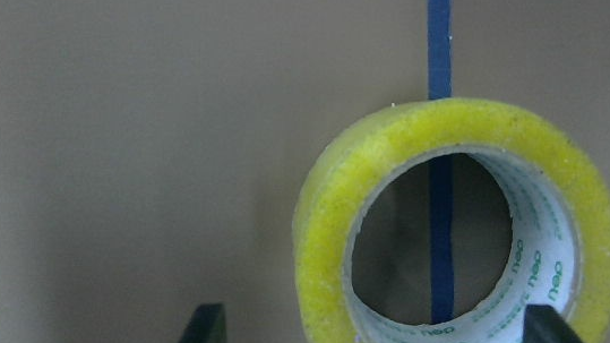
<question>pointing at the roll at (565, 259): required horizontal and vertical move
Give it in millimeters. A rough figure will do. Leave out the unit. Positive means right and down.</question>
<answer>+69, -11</answer>
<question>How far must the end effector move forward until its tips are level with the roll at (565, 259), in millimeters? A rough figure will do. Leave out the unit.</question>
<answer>21</answer>
